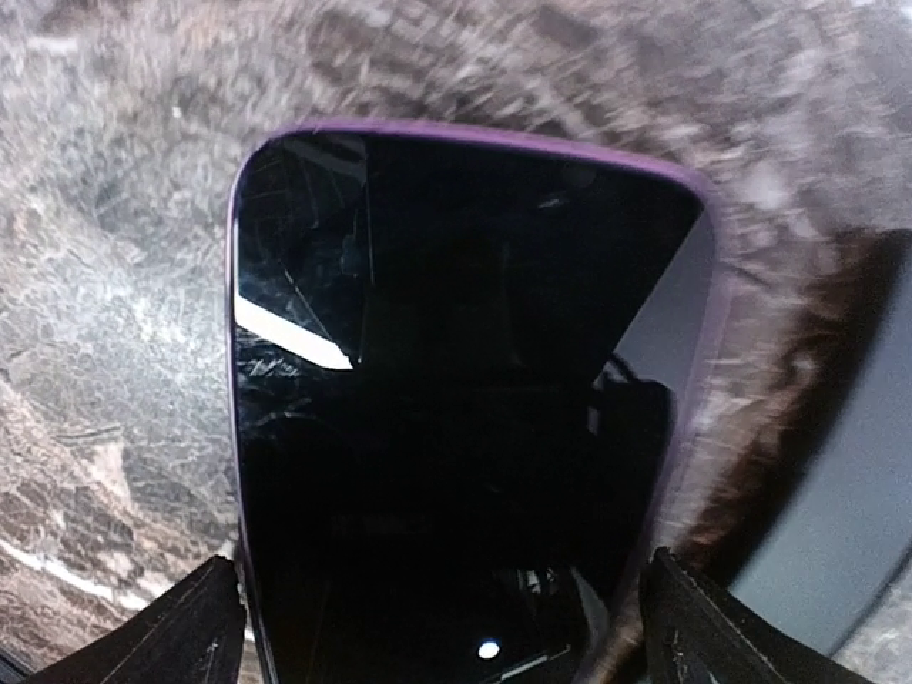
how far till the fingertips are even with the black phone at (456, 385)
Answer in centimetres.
0.7 cm
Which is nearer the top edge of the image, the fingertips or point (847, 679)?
the fingertips
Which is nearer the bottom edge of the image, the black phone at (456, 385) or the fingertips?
the fingertips
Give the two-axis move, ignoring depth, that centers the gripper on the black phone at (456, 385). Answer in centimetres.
right: 0.2 cm; up: 4.7 cm
